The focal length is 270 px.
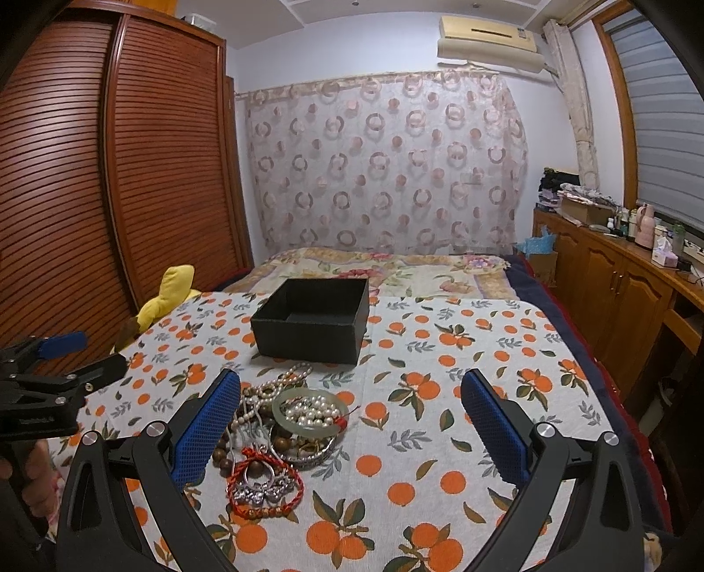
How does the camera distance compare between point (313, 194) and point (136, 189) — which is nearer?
point (136, 189)

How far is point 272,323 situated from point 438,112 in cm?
211.2

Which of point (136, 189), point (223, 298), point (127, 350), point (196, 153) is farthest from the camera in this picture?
point (196, 153)

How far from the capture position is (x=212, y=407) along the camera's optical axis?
3.20 inches

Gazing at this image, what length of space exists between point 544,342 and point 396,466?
26.5cm

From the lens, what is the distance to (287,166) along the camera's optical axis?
204.5cm

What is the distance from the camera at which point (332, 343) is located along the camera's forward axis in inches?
11.80

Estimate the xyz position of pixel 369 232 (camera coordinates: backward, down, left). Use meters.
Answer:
(-2.180, -0.530, -0.156)

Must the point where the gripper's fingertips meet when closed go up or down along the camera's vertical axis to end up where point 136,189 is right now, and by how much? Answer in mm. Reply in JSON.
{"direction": "up", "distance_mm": 420}

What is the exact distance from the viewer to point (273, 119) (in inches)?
73.56

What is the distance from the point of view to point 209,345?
361mm

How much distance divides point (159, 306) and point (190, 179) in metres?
0.699

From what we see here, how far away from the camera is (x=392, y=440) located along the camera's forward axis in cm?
21.2

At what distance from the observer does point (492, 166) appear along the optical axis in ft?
5.619

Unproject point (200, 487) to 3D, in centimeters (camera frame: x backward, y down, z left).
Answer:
(-16.2, 16.3, 12.8)

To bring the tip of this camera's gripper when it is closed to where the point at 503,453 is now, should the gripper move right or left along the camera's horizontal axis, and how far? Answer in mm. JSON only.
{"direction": "right", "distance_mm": 46}

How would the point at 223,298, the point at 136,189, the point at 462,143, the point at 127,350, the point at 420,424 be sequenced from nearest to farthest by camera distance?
the point at 420,424 < the point at 127,350 < the point at 223,298 < the point at 136,189 < the point at 462,143

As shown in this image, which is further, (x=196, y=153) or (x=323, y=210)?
(x=323, y=210)

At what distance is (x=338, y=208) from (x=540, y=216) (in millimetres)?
1663

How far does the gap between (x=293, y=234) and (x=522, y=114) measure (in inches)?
88.42

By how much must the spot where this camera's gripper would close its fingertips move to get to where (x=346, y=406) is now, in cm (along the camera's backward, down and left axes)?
(-11.1, 6.6, 0.5)

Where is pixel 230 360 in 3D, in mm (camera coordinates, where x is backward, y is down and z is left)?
(-329, 84, 159)

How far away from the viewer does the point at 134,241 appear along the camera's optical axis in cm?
71.5

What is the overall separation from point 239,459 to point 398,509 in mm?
142

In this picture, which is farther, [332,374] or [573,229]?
[573,229]

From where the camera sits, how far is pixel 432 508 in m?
0.148

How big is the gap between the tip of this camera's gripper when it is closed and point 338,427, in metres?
0.110
